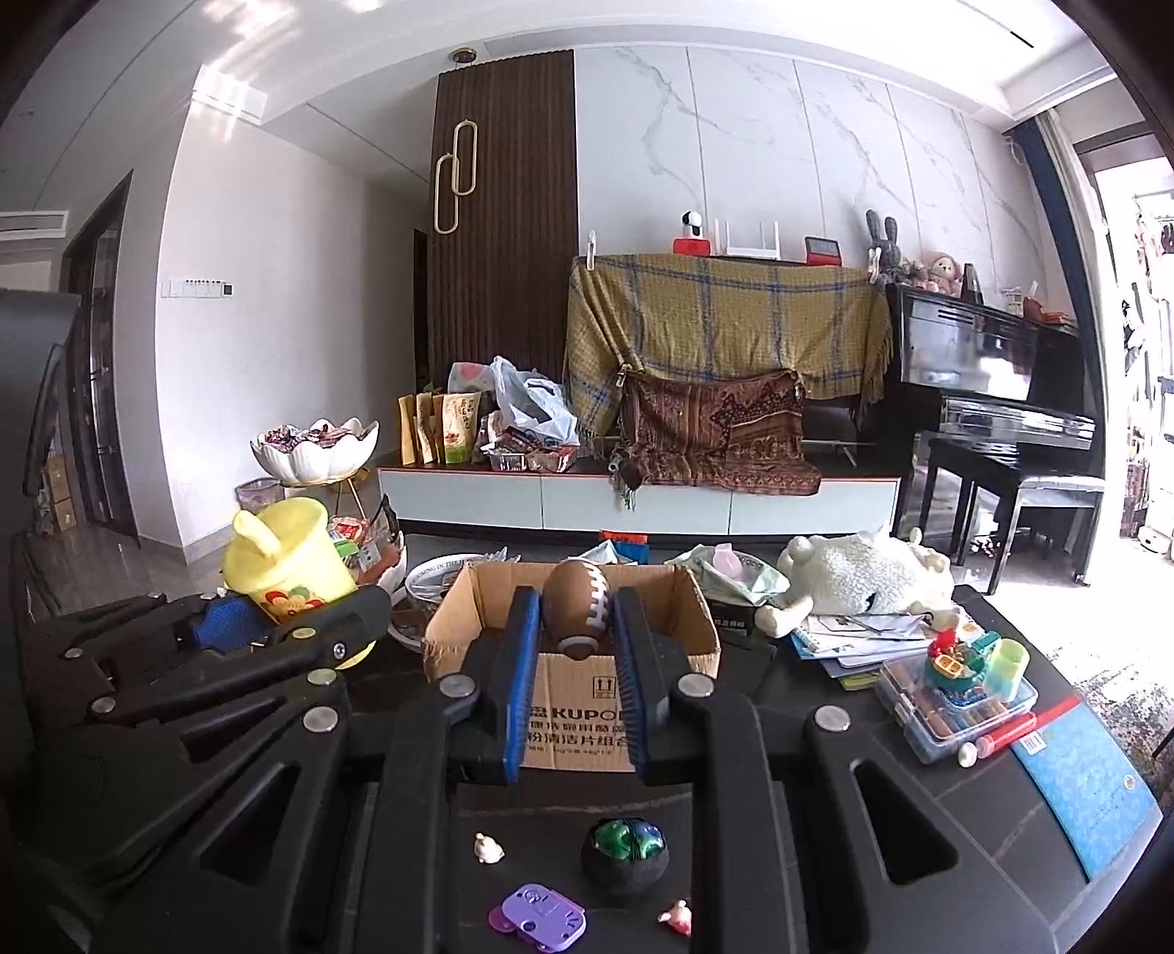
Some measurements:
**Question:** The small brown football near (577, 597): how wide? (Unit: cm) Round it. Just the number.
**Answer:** 2

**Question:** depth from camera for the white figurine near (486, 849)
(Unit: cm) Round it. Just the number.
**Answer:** 25

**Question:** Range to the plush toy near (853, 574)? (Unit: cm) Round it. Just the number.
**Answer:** 49

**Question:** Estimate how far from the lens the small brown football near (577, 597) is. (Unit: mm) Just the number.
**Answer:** 114

